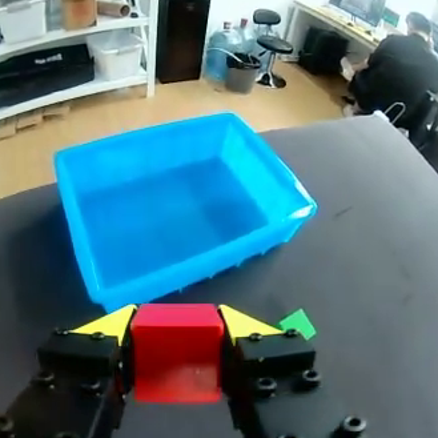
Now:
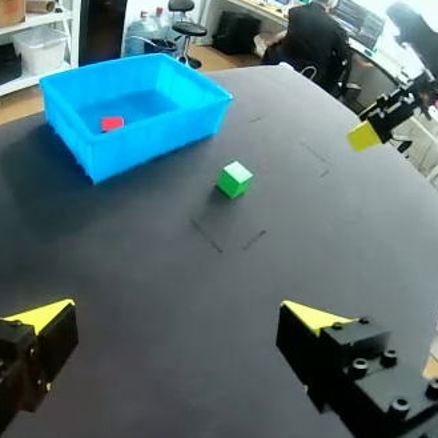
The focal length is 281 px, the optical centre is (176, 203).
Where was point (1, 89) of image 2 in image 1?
[71, 92]
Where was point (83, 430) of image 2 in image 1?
out of view
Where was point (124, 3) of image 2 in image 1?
[206, 11]
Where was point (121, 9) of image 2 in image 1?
[203, 17]
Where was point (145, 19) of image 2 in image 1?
[229, 30]
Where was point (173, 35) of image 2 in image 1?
[258, 49]
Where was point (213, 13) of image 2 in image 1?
[300, 29]
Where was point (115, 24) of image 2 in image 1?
[196, 33]
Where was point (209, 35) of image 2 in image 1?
[295, 52]
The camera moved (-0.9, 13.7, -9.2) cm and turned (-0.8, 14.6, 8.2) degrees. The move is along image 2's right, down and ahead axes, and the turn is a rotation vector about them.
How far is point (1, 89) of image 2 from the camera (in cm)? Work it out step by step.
In image 1: (71, 92)
Lens distortion: too large to triangulate
Depth by eye: about 138.9 cm
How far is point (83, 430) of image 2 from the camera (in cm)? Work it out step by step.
In image 1: out of view, so can't triangulate
Depth by eye: about 16.1 cm
